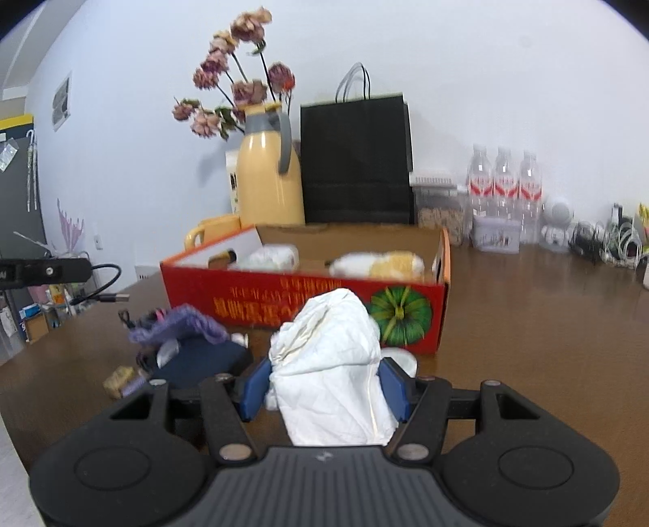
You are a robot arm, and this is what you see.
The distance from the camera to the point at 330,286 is 10.2 inches.
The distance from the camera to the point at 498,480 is 1.6 inches.
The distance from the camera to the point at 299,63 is 25.8 inches.
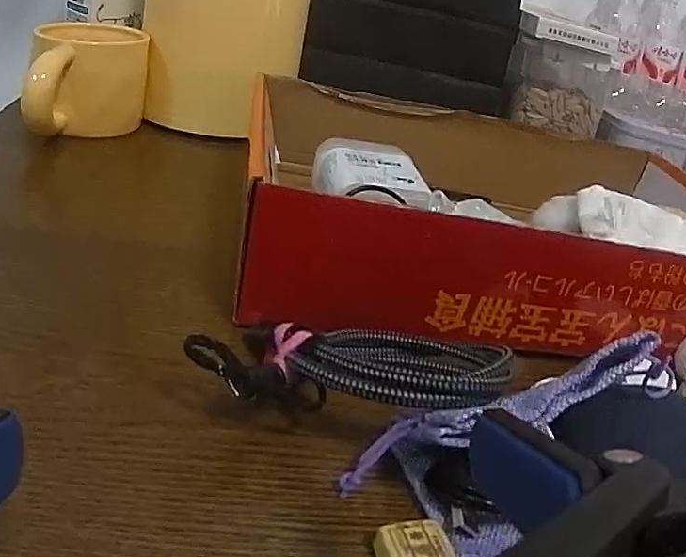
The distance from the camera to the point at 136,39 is 21.3 inches.
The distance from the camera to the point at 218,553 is 8.1 inches.
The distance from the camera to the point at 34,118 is 17.7 inches.
